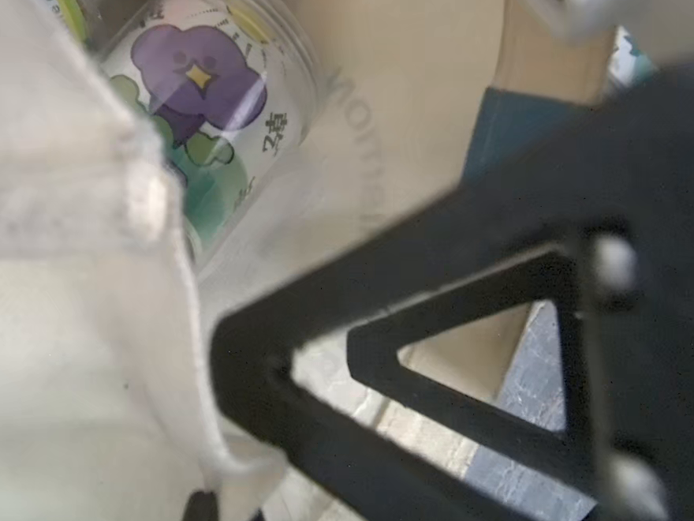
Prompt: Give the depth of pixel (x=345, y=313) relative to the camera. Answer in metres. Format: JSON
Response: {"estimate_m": 0.085}

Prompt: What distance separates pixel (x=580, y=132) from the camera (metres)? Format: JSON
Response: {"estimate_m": 0.069}

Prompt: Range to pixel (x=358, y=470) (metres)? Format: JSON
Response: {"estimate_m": 0.084}

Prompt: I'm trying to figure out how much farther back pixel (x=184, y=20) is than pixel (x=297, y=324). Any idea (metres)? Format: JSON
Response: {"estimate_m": 0.077}

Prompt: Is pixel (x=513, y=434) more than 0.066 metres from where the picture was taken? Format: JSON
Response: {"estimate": true}

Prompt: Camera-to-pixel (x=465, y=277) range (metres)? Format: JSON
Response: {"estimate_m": 0.077}

